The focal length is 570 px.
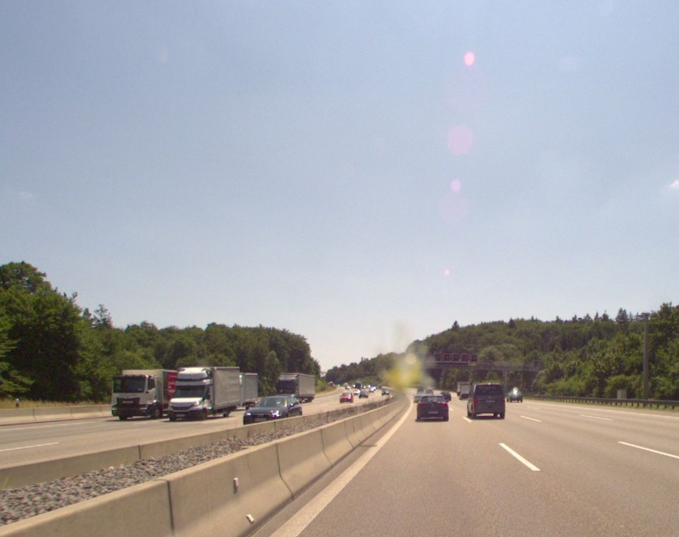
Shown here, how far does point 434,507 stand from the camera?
6822 millimetres

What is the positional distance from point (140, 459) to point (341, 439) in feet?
20.5

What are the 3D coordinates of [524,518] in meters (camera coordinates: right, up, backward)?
(2.15, -2.83, -5.98)

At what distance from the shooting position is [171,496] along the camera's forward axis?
4.75 meters

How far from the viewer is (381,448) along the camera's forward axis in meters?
14.8

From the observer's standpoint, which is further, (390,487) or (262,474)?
(390,487)

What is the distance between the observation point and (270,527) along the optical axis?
20.7 feet

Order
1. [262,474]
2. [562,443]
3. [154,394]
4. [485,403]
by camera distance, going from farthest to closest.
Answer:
[154,394], [485,403], [562,443], [262,474]

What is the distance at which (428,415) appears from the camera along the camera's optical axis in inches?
1069

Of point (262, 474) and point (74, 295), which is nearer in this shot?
point (262, 474)

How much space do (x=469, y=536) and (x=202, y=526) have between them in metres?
2.66

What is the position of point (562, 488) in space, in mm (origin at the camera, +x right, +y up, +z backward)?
(3405, -3251, -7818)

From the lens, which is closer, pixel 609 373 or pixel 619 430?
pixel 619 430

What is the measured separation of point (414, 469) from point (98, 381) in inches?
2565

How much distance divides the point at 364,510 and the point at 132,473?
9.30 ft

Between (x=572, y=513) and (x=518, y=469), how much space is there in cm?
409

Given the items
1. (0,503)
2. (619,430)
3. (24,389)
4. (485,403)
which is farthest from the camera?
(24,389)

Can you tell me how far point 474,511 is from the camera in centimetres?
651

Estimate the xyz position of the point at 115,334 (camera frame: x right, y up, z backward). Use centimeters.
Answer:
(-2889, -916, -8107)

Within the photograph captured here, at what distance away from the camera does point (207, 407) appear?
116 feet

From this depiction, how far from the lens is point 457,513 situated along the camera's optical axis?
6499mm

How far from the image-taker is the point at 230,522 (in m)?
5.69

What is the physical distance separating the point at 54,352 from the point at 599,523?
229ft
